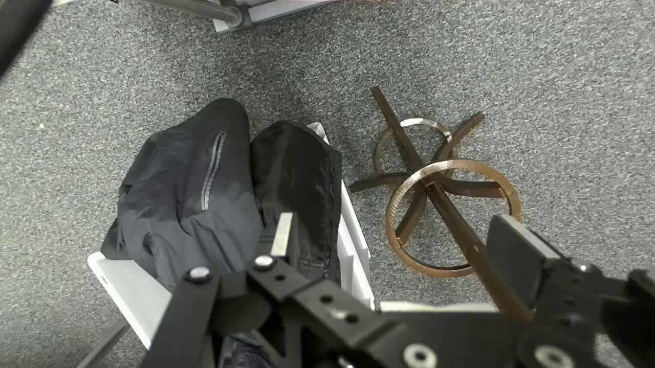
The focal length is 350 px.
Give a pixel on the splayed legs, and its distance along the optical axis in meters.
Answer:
[476, 188], 0.789 meters

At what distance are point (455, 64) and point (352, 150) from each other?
0.45 meters

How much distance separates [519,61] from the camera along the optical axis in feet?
3.74

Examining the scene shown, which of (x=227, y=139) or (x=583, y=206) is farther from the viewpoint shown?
(x=583, y=206)

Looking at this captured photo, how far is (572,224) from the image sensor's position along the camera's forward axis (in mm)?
1309

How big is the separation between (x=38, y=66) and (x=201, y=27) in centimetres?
65.3

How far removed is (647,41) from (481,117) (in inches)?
20.89

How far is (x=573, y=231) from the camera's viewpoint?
1.32 metres

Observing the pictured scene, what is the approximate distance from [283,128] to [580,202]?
1199 millimetres

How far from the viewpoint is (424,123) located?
1.18 meters

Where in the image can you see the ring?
(393, 219)

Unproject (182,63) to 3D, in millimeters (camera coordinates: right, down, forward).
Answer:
(-496, -426, 1243)

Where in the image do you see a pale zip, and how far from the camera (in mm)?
(212,171), 613 mm

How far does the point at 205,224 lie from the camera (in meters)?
0.58

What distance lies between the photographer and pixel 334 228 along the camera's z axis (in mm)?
687

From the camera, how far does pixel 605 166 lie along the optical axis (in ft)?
4.03

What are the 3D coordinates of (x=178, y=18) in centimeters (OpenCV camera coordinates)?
(-48.9, -56.3, 119.4)

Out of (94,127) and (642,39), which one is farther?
(94,127)

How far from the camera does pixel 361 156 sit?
1.29m

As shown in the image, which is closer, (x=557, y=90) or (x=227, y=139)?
(x=227, y=139)
